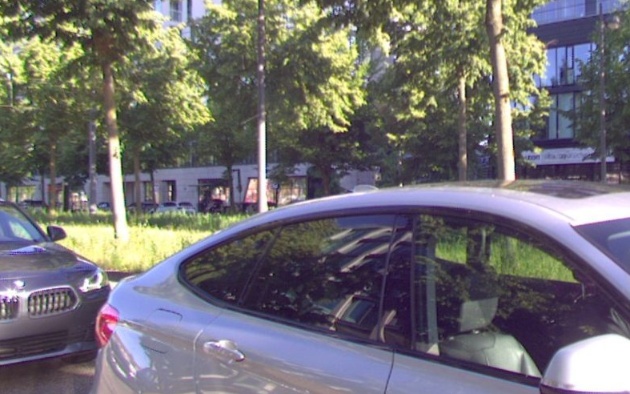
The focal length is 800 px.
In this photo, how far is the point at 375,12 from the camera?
11784 mm

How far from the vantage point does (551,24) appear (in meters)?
50.5

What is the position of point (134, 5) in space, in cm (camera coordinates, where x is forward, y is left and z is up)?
(1604, 339, 359)

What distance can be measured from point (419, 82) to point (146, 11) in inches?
489

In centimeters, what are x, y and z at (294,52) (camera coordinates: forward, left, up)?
(3020, 67, 525)

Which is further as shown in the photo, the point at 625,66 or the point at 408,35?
the point at 625,66

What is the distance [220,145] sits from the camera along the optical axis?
53.1 meters

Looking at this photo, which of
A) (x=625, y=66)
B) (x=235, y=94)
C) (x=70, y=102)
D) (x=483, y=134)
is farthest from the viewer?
(x=70, y=102)

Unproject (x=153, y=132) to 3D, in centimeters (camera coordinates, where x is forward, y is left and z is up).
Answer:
(3842, 727, 291)

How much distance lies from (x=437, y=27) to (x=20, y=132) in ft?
99.7

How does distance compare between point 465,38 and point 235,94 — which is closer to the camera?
point 465,38

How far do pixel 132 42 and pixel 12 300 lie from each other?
11237 millimetres

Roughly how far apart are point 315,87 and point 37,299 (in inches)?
1018

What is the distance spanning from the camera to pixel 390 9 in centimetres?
1093

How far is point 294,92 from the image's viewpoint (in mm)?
31090

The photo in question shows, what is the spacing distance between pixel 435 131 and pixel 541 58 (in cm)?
1100

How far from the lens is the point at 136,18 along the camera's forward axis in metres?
16.5

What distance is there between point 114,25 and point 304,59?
14527 millimetres

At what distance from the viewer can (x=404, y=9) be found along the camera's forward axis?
1093 centimetres

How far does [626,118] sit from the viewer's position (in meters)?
30.6

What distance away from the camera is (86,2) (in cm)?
1618

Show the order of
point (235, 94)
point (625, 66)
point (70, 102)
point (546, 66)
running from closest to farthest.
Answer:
point (546, 66)
point (625, 66)
point (235, 94)
point (70, 102)

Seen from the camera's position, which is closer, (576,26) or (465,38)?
(465,38)
